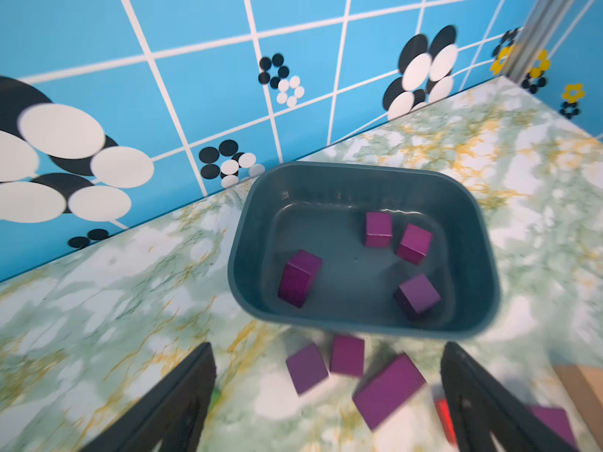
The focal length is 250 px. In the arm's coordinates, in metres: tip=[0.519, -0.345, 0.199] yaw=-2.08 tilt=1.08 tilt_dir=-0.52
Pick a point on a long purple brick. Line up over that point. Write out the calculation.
Long purple brick: at (399, 380)
Spot straight below the gripper: (321, 382)
Error right in the picture ≈ 0.071 m
Error up in the picture ≈ 0.001 m
Picture right, in the arm's axes = (cos(yaw), sin(yaw)) = (cos(-2.08), sin(-2.08)) = (-0.487, -0.873)
Picture up, in the arm's axes = (-sin(yaw), cos(yaw)) = (0.873, -0.487)
Move = error right × picture right + error up × picture up = 0.071 × (-0.487, -0.873) + 0.001 × (0.873, -0.487) = (-0.034, -0.062) m
Target = tip + move = (0.519, -0.345) + (-0.034, -0.062) = (0.485, -0.407) m
Length of the move = √((-0.034)² + (-0.062)²) = 0.071 m
Lined up already (within 0.02 m)? 0.071 ≥ 0.02, so no
